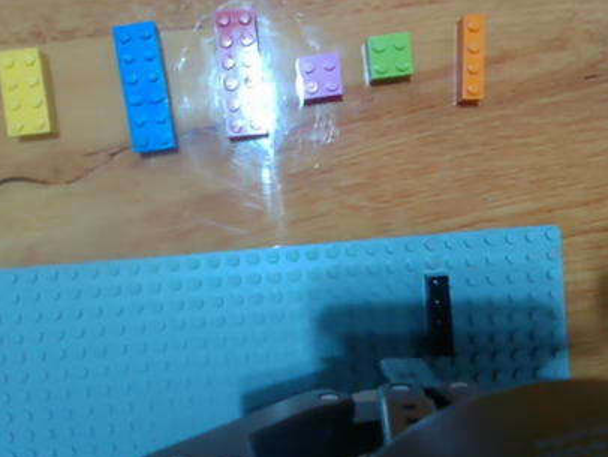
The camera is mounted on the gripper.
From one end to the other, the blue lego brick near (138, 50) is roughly 48 millimeters.
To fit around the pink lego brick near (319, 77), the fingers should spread 16 millimeters.
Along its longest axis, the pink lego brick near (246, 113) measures 48 millimeters.
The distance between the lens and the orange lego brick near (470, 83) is 263 millimeters.
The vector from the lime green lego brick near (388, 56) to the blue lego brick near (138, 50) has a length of 96 millimeters.
